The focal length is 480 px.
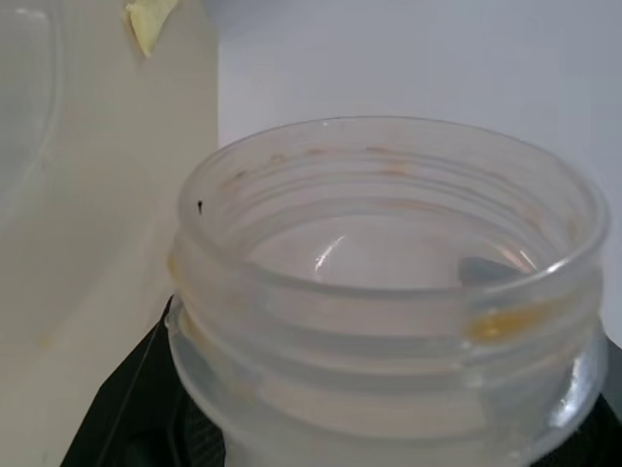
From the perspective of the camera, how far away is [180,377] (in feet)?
0.221

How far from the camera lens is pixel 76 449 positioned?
0.062 m

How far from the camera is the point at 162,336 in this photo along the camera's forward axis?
72mm

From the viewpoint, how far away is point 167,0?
1.696 ft

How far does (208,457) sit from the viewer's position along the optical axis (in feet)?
0.222

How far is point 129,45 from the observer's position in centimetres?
44.2

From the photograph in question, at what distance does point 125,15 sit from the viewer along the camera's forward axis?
0.446 meters

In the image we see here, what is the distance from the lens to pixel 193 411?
0.066 metres
